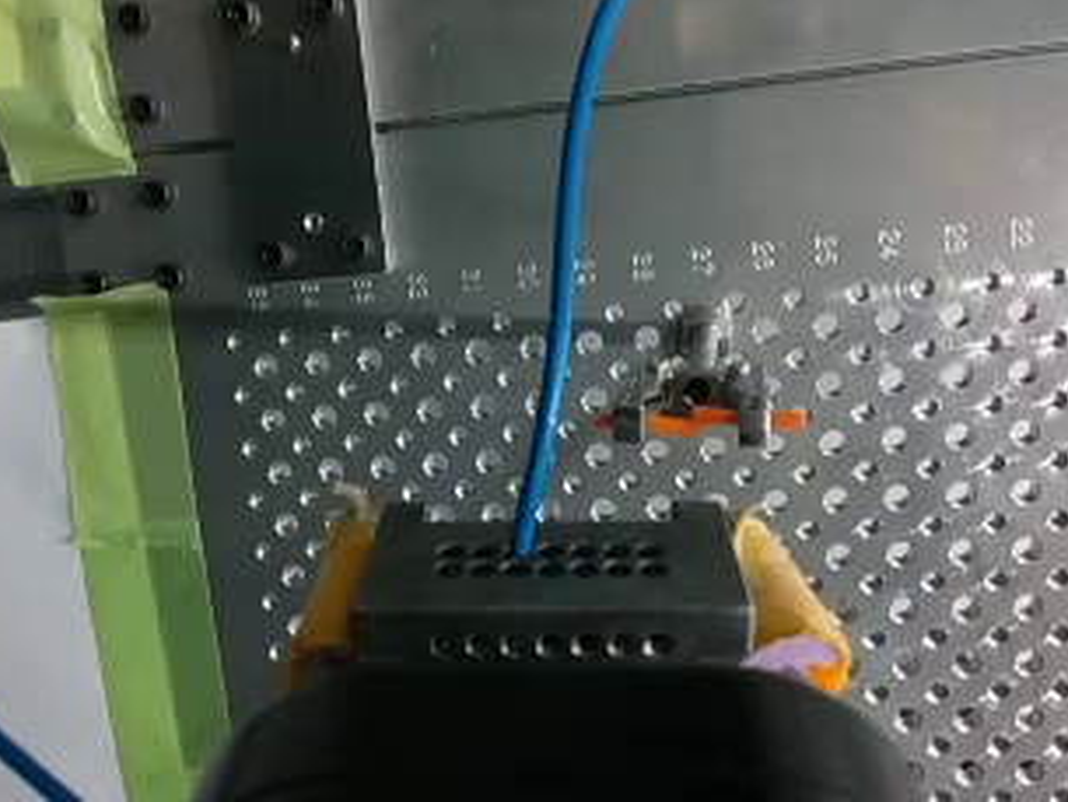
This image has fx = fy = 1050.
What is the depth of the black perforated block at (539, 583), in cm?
10.8
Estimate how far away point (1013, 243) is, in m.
0.338
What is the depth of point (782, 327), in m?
0.354
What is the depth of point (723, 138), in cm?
34.7
